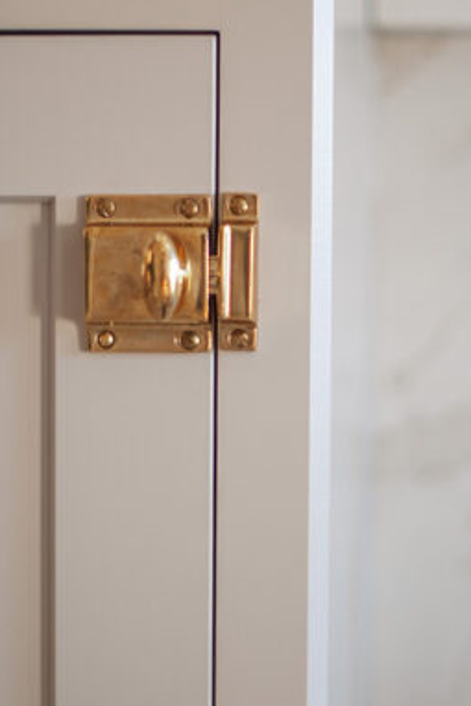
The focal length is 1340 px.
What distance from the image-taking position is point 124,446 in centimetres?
44

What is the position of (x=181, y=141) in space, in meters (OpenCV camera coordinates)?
(-0.02, -0.07, 0.43)

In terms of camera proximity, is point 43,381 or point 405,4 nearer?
point 43,381

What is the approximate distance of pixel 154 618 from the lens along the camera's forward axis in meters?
0.45

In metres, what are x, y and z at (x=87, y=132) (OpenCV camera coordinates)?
(-0.05, -0.07, 0.44)

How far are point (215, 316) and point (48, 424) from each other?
7 centimetres

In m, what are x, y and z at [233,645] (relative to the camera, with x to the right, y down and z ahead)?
(0.00, 0.09, 0.44)

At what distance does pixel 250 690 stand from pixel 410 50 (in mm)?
452

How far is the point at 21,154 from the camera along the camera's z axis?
440 mm

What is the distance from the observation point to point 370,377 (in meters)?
0.78

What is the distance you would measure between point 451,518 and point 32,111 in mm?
453

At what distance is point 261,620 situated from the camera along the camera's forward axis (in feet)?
1.45

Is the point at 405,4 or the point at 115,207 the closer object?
the point at 115,207

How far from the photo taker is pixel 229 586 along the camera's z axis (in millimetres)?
443

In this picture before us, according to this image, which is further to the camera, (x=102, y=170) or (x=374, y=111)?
(x=374, y=111)

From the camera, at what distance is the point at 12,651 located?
0.46 metres

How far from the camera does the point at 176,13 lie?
431mm

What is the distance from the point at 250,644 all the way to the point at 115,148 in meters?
0.17

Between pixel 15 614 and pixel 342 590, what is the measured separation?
16 cm

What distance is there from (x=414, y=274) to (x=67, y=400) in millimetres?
391

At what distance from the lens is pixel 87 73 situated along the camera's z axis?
43 cm
